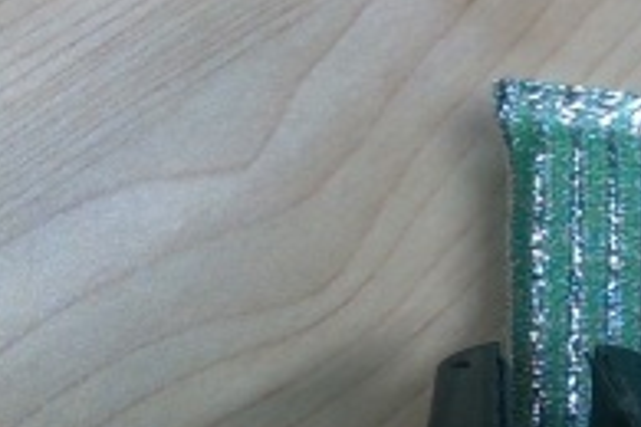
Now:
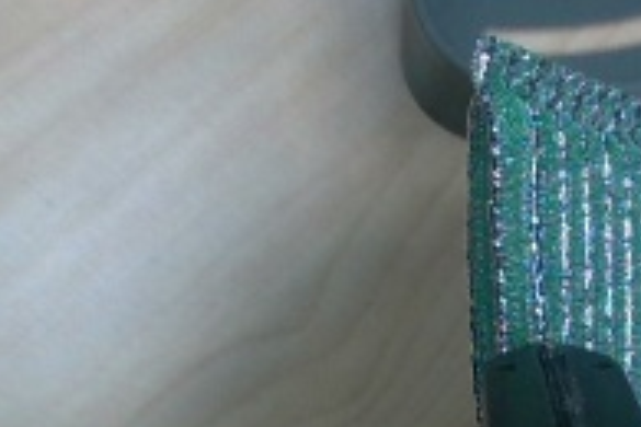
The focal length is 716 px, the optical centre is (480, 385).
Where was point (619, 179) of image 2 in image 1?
moved
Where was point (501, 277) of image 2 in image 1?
moved
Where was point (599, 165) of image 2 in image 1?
moved
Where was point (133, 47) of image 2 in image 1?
out of view
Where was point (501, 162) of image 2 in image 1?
moved
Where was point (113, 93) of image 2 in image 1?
out of view
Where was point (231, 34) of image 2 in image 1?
out of view
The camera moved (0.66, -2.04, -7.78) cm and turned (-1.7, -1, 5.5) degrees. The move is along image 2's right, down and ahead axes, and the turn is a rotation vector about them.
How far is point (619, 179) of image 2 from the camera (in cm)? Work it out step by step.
In image 1: it moved, so can't triangulate
Depth ≈ 14.2 cm
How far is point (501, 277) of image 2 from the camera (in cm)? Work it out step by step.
In image 1: it moved, so can't triangulate
Depth ≈ 11.8 cm
